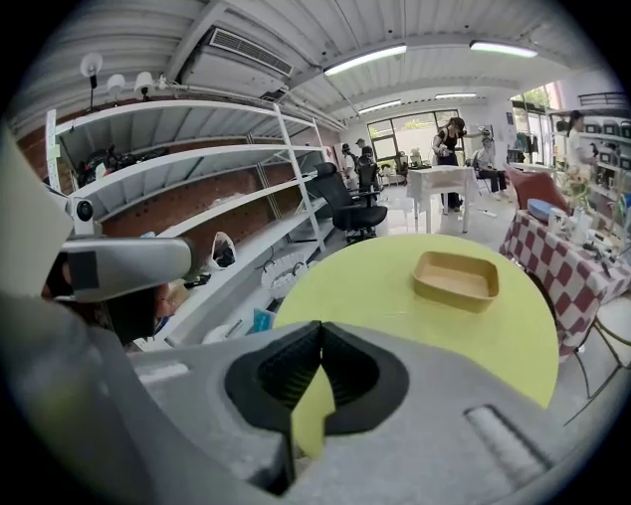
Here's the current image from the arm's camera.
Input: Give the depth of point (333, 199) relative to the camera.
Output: 1.66 m
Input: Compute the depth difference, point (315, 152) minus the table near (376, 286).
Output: 2.07 m
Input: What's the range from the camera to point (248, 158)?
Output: 1.40 m
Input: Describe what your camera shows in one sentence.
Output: My gripper is in front of a round yellow-green table holding an open tan container, in a bright room with white metal shelves on the left, a table with a checkered cloth on the right, and people in the background.
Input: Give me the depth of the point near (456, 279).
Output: 0.25 m
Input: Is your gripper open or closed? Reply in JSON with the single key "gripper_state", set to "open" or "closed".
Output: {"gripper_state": "closed"}
